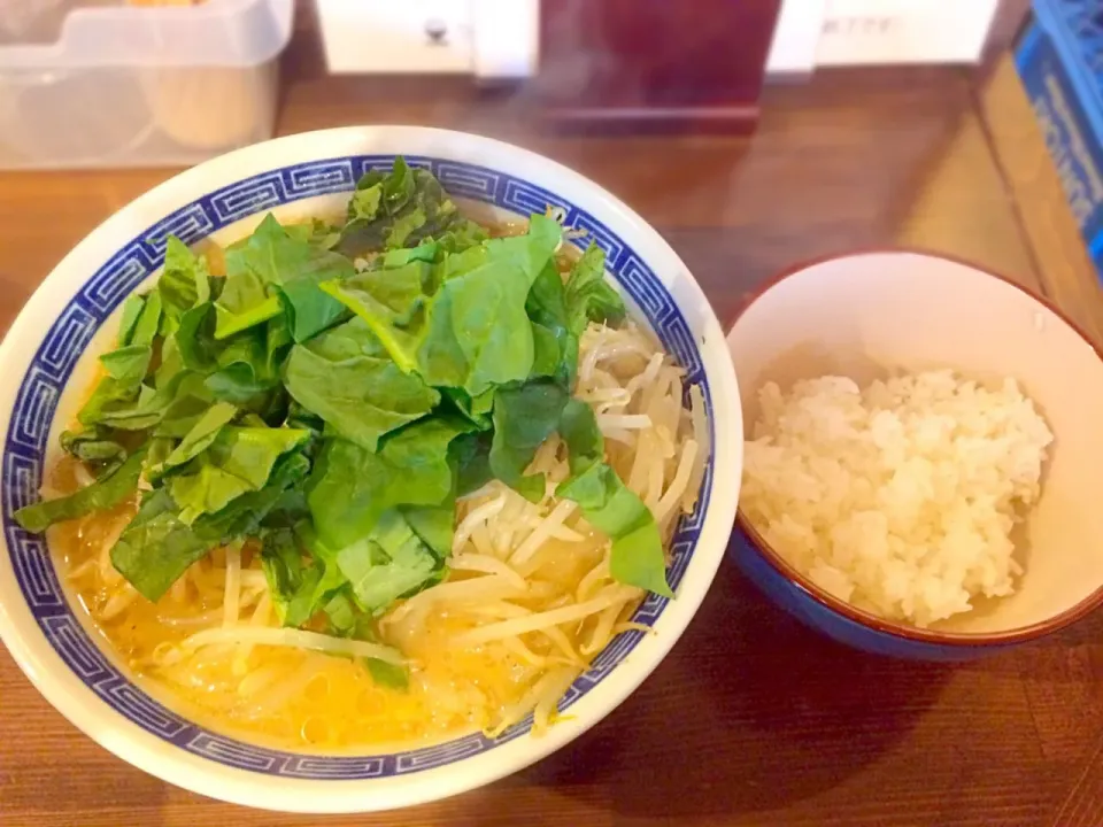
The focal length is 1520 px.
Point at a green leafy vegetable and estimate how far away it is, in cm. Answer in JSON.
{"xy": [347, 402], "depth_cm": 39.4}
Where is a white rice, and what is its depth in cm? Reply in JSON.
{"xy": [896, 488], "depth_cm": 48.2}
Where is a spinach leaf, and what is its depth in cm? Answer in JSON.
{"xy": [611, 505], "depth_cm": 40.9}
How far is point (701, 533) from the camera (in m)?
0.42
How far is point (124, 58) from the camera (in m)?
0.53
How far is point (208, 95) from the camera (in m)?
0.55
